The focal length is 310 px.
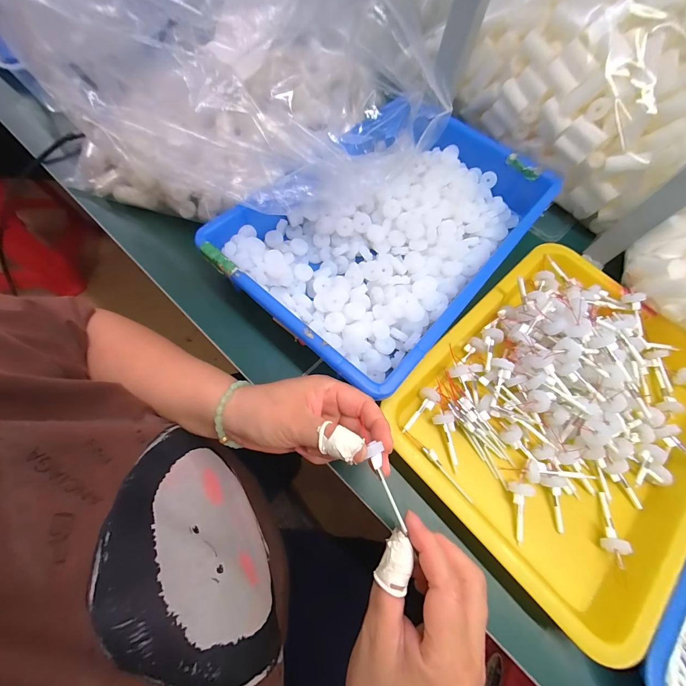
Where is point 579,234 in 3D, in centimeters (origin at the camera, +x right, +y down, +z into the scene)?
(33.4, -15.2, 43.1)

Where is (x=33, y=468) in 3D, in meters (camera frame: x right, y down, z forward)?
(-0.176, 0.072, 0.175)

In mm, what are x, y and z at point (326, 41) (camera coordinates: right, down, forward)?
(-19, -356, 362)

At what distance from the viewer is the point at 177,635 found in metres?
0.195

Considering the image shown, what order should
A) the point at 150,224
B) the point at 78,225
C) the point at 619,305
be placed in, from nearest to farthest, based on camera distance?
the point at 619,305, the point at 150,224, the point at 78,225

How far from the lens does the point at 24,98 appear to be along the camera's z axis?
443 mm

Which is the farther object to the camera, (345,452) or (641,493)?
(641,493)

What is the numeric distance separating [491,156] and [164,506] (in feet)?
1.718

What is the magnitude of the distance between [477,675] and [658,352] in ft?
1.229

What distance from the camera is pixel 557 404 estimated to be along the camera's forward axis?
295 millimetres

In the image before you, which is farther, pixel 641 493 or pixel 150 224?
pixel 150 224

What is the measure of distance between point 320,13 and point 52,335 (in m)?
0.413

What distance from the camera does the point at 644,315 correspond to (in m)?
0.348

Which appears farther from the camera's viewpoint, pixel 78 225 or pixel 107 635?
pixel 78 225

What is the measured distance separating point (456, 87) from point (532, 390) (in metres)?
0.421

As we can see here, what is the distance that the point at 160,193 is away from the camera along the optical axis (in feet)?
1.177

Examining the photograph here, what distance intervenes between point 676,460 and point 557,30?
478 mm

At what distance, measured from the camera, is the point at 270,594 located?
0.897 feet

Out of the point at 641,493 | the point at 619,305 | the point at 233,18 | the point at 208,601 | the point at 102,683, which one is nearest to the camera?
the point at 102,683

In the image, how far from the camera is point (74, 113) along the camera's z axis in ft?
0.860

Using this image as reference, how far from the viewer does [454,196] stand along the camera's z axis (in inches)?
14.26

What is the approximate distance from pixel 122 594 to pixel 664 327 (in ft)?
1.778

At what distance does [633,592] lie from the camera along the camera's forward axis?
0.824 ft
